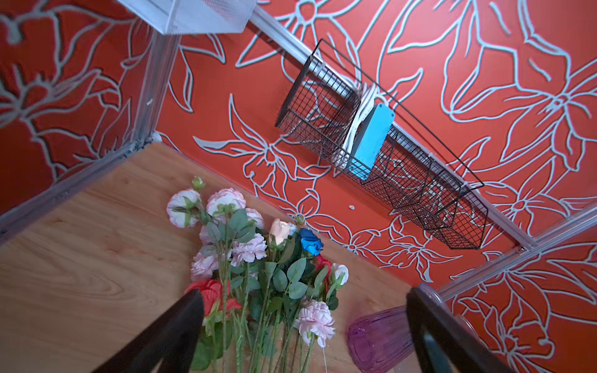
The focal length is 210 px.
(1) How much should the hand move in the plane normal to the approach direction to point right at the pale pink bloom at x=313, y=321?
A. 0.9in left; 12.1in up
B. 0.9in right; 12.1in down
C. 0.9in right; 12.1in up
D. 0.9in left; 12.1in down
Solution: B. 0.9in right; 12.1in down
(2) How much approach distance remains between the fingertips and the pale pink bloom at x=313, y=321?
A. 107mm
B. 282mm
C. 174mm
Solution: C. 174mm
